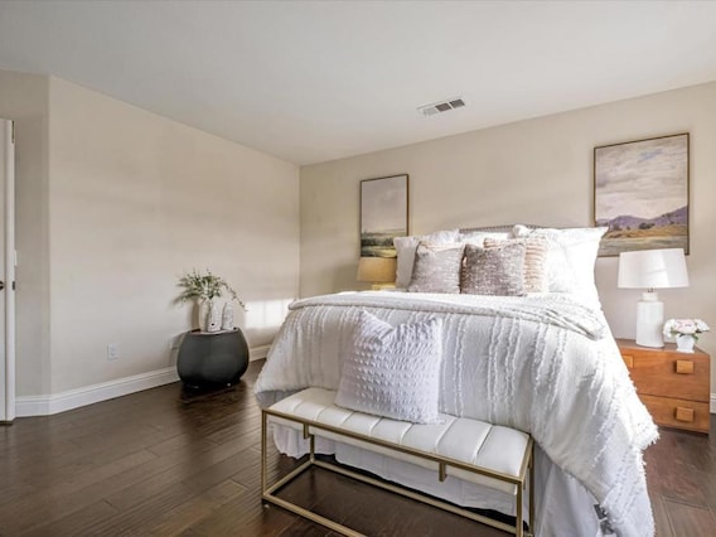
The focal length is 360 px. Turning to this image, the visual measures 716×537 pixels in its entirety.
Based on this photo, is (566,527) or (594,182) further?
(594,182)

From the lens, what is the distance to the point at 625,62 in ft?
7.68

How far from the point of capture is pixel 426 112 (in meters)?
3.19

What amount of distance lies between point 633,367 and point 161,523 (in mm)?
2798

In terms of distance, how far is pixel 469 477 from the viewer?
1.19 m

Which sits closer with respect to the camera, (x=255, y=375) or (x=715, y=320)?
(x=715, y=320)

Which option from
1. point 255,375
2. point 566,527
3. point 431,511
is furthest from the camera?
point 255,375

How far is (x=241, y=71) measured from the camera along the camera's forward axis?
2590mm

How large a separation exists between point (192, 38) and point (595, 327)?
267cm

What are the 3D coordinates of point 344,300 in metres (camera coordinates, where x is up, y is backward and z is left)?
(-0.17, -1.92, 0.07)

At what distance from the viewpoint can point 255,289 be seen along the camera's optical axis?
425 cm

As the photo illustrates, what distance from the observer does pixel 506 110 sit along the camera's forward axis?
122 inches

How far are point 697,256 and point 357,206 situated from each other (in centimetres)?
316

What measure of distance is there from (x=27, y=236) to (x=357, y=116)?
2711 mm

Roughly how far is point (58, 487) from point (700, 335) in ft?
13.0

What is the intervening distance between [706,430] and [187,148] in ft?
15.2

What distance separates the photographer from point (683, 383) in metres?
2.19

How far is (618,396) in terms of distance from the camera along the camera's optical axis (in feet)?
3.84

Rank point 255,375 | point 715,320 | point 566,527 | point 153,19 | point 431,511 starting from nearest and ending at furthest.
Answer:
point 566,527, point 431,511, point 153,19, point 715,320, point 255,375

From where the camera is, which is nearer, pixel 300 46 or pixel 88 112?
pixel 300 46

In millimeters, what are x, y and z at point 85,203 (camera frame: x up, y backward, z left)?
(505, -2906, 2115)

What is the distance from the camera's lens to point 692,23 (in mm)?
1969

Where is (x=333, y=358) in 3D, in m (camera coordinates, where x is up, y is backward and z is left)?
(-0.45, -1.80, 0.12)
